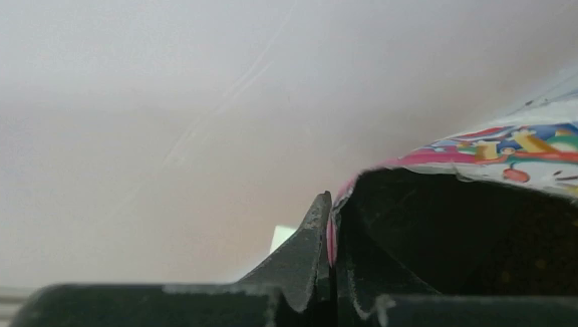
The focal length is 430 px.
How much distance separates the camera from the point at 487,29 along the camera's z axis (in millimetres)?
310

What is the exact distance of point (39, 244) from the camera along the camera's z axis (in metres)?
0.478

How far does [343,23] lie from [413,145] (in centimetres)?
18.6

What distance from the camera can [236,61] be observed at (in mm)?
306

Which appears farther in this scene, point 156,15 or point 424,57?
point 424,57

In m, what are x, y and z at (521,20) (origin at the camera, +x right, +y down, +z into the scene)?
(0.176, -0.109, 0.308)

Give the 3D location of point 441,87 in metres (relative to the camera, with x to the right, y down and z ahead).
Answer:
(0.131, -0.065, 0.361)

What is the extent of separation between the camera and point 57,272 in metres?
0.540

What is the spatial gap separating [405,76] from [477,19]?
69mm

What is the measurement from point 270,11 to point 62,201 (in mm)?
273

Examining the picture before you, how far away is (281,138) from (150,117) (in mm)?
110

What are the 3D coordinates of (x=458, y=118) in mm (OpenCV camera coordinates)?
(165, -43, 405)

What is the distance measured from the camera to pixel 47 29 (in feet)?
0.879

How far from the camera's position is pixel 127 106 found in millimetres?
329

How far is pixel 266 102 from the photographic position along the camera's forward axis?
0.346 metres

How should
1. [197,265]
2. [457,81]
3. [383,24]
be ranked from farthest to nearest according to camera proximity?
[197,265], [457,81], [383,24]

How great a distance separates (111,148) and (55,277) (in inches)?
10.59

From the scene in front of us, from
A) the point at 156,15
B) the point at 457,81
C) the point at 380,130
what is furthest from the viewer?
the point at 380,130

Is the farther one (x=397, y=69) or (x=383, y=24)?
(x=397, y=69)

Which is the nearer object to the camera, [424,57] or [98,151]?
[424,57]

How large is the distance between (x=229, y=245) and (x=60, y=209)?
19.8 cm

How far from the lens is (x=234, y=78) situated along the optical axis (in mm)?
319

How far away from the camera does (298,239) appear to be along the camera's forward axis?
10.3cm
